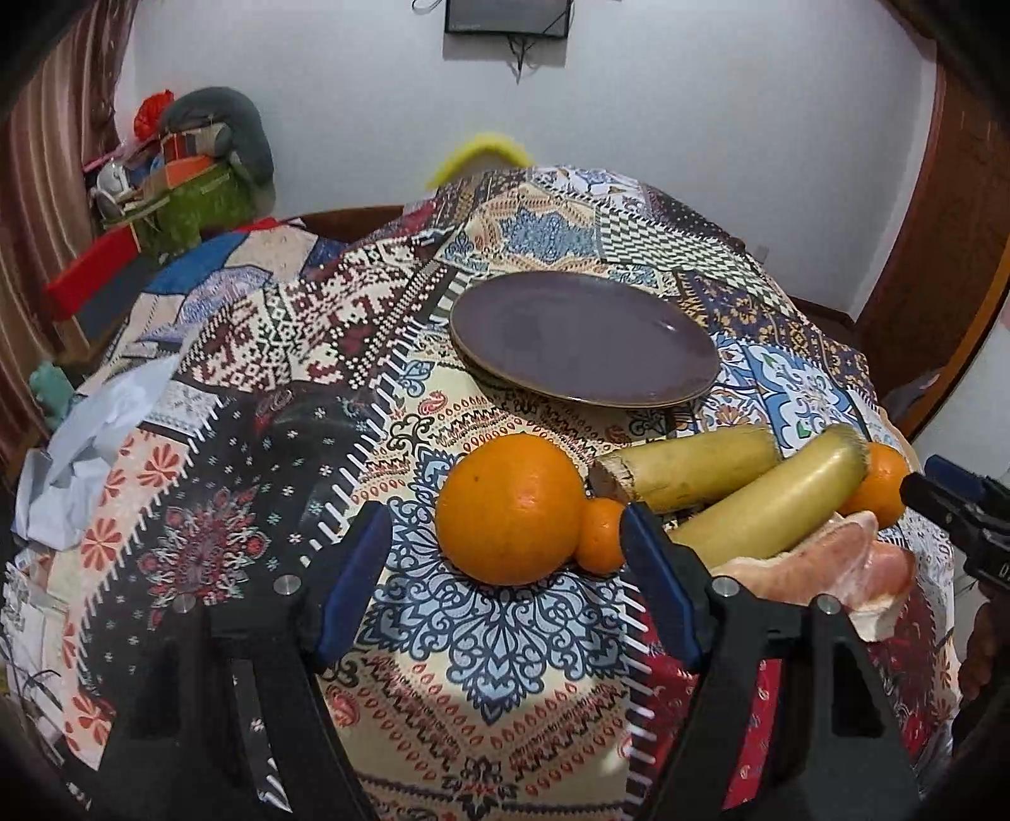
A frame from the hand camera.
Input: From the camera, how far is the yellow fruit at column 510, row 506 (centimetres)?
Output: Estimated at 13.2 cm.
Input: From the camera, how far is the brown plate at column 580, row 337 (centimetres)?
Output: Estimated at 27.7 cm.
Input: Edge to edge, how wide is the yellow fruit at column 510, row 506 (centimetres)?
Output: The yellow fruit at column 510, row 506: about 5.5 cm.
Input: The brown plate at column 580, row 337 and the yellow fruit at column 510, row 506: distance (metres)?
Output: ~0.176 m
